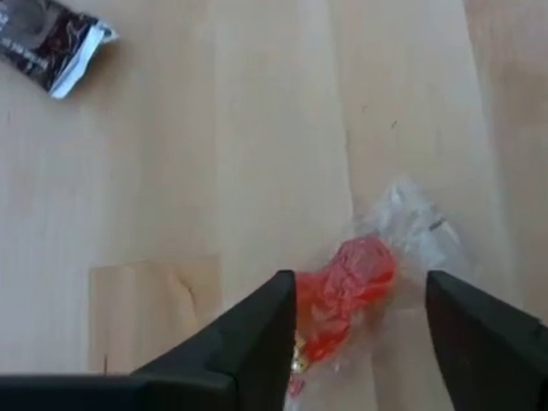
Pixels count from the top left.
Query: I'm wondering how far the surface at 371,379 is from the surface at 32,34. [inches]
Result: 6.3 in
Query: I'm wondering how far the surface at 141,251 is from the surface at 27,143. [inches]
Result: 2.3 in
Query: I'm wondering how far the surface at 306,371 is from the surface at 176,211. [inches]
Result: 2.5 in
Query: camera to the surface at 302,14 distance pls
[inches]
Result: 5.8 in
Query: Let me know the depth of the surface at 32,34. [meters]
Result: 0.155 m
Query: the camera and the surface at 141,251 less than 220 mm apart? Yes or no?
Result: yes
